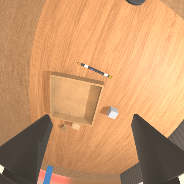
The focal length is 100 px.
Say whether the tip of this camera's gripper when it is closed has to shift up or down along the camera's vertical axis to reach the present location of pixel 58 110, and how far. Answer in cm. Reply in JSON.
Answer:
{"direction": "down", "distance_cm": 6.3}

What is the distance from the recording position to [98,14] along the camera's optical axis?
27.8 cm

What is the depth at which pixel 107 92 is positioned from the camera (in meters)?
0.418

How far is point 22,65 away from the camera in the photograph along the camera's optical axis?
0.992 m

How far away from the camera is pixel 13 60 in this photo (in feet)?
3.152

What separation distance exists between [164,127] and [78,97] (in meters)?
0.608

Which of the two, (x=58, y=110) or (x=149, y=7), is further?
(x=58, y=110)

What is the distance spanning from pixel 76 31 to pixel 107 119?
431 mm

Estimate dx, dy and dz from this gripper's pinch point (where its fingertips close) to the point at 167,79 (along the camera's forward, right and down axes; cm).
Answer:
(27.8, 35.9, -8.7)

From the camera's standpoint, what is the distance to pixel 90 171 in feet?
3.006

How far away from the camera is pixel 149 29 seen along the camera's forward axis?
284 mm

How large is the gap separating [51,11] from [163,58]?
0.507 meters

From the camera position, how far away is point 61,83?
40.7 centimetres

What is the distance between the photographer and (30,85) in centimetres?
42.3

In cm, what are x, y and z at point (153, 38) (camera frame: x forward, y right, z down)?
(29.8, 24.4, -21.5)

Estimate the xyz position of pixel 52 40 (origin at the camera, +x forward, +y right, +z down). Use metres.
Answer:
(0.329, -0.158, -0.199)

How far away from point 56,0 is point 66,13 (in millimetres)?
84

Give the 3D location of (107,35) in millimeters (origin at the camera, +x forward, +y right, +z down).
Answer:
(313, 55, -207)

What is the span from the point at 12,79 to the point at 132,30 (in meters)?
1.523

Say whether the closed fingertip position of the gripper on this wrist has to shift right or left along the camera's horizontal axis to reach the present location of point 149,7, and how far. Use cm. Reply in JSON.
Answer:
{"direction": "right", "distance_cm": 22.2}

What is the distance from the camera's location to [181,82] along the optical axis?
369 millimetres

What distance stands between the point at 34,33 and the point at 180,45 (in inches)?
49.48
